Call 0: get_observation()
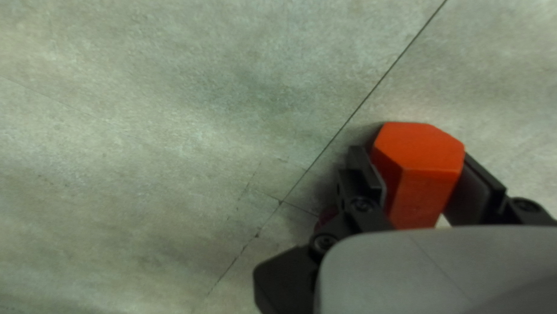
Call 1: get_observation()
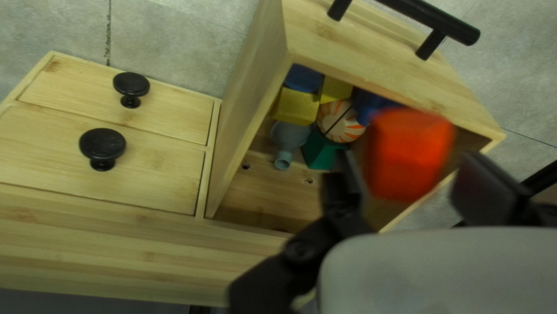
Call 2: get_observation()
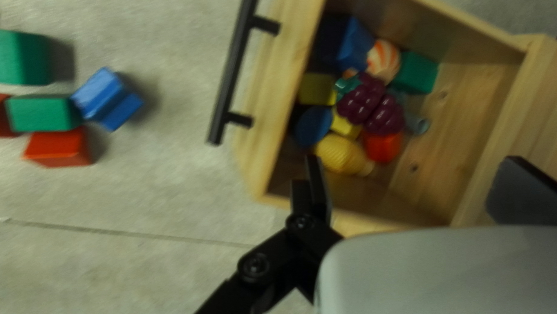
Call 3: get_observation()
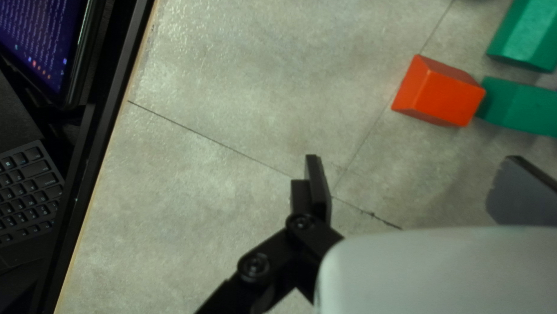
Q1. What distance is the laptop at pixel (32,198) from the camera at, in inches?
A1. 17.1

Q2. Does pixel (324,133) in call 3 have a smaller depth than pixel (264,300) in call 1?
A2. no

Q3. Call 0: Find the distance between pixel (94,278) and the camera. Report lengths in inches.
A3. 10.8

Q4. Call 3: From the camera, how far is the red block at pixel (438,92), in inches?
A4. 7.5

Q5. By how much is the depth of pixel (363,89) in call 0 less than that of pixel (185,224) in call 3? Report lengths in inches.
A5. 4.6

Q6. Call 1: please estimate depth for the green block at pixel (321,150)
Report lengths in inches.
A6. 13.8

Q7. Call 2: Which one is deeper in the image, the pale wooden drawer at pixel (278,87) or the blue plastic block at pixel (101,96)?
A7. blue plastic block

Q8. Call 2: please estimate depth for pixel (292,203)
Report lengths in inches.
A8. 4.9

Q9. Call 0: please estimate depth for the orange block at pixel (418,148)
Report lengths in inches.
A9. 5.4

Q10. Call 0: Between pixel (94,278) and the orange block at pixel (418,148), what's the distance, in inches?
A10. 11.3

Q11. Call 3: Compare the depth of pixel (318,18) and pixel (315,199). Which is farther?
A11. pixel (318,18)

